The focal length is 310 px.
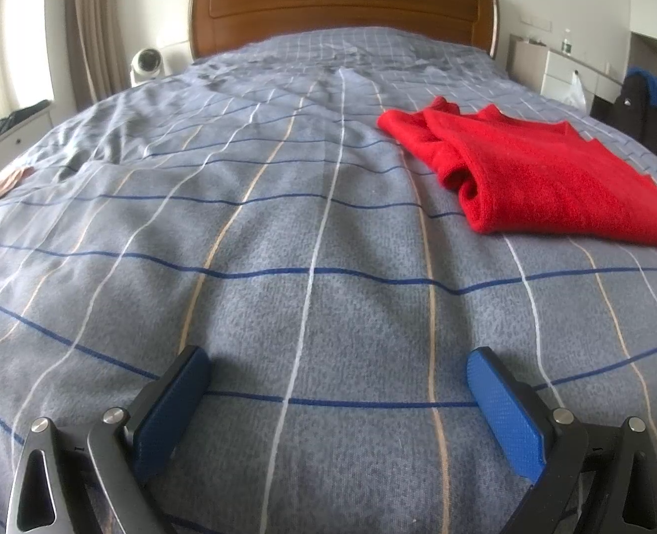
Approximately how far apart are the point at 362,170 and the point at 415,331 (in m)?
0.12

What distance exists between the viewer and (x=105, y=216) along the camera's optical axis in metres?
0.15

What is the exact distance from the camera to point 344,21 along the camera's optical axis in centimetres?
119.9

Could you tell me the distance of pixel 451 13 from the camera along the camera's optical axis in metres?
1.14

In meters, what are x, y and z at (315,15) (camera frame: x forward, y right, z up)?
(1.186, -0.075, 1.288)

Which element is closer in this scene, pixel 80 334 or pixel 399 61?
pixel 80 334

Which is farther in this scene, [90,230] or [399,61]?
[399,61]

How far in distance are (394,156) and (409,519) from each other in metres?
0.20

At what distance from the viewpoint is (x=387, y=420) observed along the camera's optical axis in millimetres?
74

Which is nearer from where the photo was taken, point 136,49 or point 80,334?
point 80,334

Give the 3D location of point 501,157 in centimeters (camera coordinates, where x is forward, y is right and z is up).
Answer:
(14.4, 9.6, 6.1)

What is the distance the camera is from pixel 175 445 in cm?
6.5

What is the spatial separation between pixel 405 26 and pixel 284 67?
1000mm

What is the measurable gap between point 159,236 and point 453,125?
209 millimetres

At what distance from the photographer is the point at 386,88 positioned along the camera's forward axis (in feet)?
1.34

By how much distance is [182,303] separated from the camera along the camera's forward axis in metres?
0.10

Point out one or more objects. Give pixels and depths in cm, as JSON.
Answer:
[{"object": "folded red sweater", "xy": [538, 178], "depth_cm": 13.4}, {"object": "headboard", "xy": [339, 3], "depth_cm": 114.3}, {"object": "grey checked bedspread", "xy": [289, 232], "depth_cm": 13.2}, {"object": "small fan", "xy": [146, 63], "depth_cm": 133.0}]

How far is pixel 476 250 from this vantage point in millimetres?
123
